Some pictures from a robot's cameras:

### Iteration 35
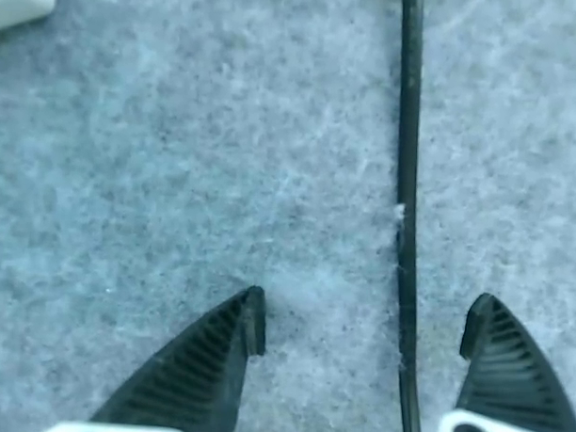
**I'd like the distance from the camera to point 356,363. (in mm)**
123 mm


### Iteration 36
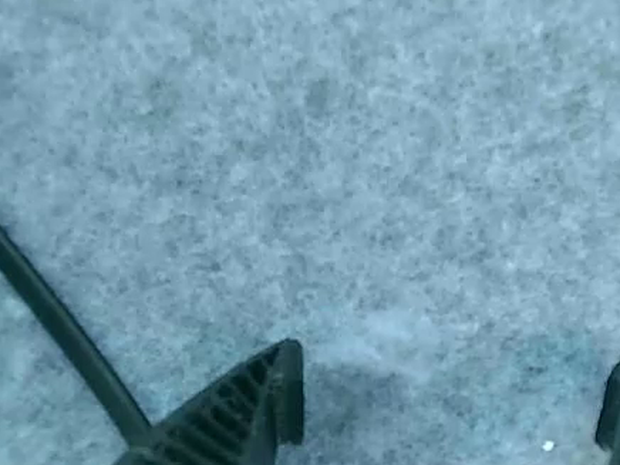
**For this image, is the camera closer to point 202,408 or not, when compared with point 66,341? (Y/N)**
Y


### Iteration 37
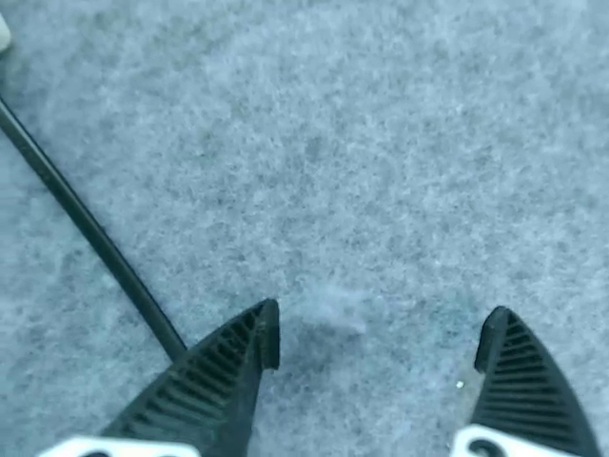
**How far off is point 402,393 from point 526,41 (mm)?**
106 mm

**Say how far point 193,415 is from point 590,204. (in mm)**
117 mm


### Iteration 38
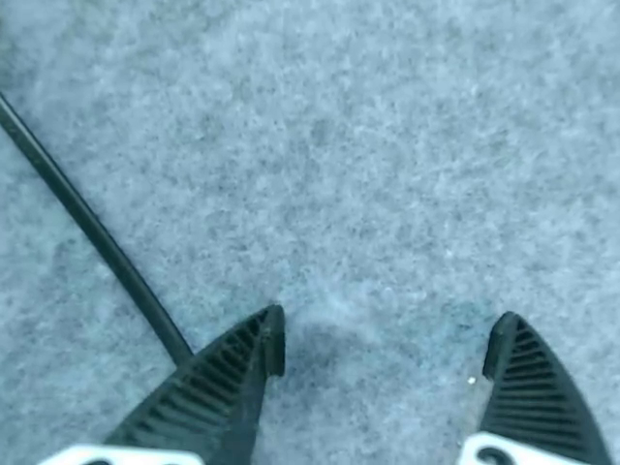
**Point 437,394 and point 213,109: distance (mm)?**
99 mm


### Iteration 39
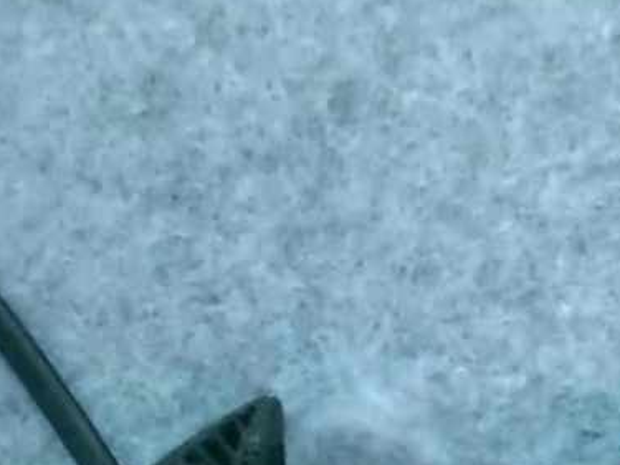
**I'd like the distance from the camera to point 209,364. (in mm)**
120 mm

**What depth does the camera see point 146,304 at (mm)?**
121 mm

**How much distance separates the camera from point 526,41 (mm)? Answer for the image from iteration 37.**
122 mm


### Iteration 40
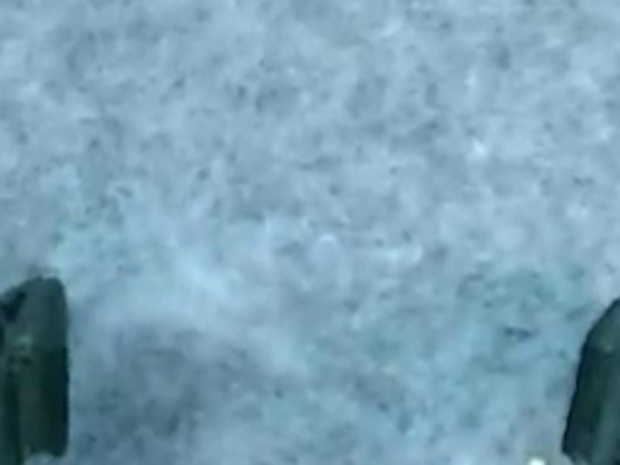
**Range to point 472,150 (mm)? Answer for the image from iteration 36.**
119 mm

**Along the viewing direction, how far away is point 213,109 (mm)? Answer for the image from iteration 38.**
119 mm

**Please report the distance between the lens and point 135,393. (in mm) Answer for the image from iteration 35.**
84 mm

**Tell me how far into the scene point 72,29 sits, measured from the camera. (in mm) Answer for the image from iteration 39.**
123 mm

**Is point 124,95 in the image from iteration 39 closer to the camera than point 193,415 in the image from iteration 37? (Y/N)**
N

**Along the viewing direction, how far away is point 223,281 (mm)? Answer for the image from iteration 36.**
124 mm

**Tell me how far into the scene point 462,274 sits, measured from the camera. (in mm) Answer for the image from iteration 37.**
123 mm

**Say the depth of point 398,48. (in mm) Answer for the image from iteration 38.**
118 mm

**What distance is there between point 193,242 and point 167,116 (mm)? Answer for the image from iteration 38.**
35 mm

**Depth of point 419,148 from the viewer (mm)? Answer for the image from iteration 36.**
120 mm

